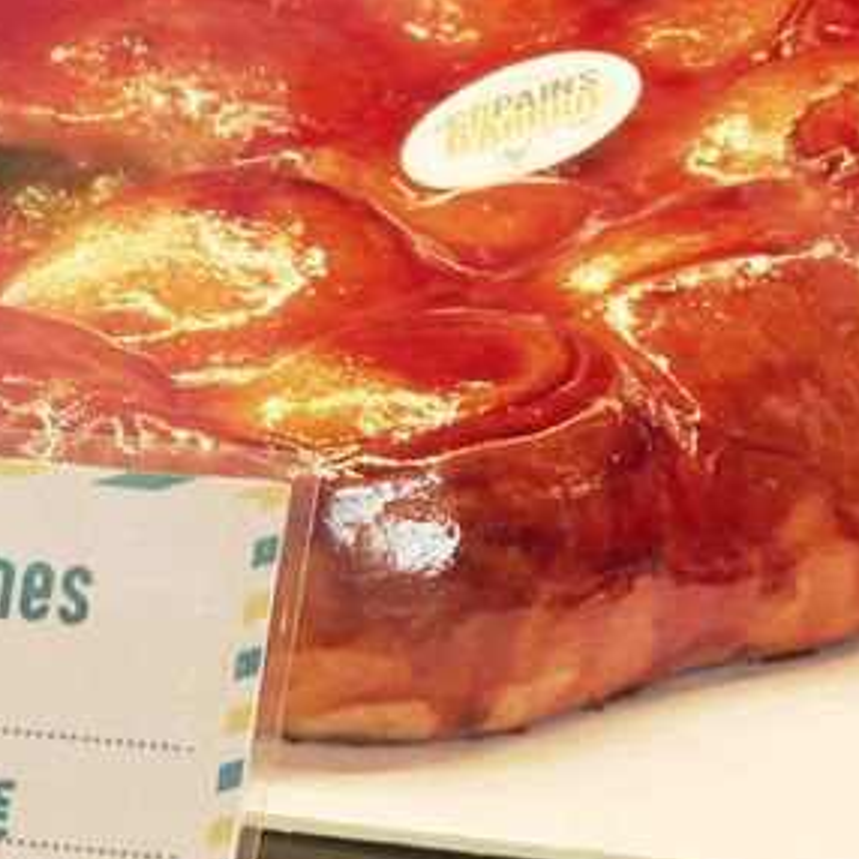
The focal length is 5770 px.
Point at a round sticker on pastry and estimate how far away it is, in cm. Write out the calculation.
Location: (521, 121)
Opposite edges: (400, 163), (638, 73)
Size in the image = sqrt((638 - 400)**2 + (163 - 73)**2) = 254 px
Physical size ~ 3.3 cm
Distance from the camera = focal length * physical size / size in the image = 5770 * 3.3 / 254 = 75.0 cm
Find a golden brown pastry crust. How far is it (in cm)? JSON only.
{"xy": [136, 253], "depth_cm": 70.3}
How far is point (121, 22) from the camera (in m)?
0.779
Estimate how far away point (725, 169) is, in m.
0.731
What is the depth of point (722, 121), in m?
0.738
